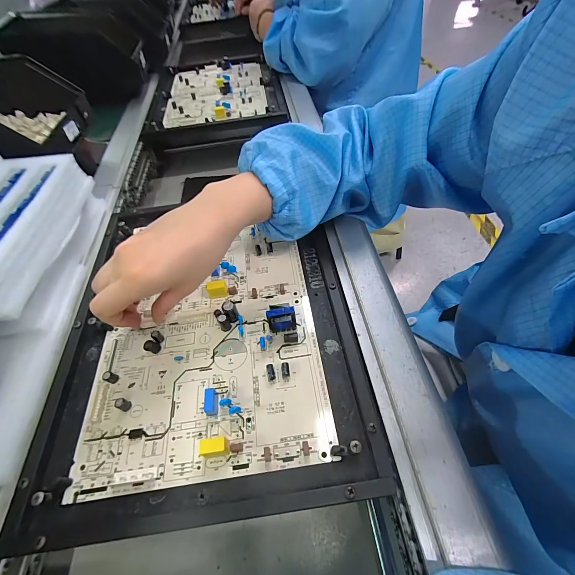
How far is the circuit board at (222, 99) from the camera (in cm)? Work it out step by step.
Edges: (162, 119), (268, 104)
Actual size ≈ 22.5 cm
Size in pixels = √((268 − 162)² + (119 − 104)²) = 107 px
Focal length ≈ 300 px
Depth = focal length × actual size / size in pixels = 300 × 22.5 / 107 = 63.1 cm
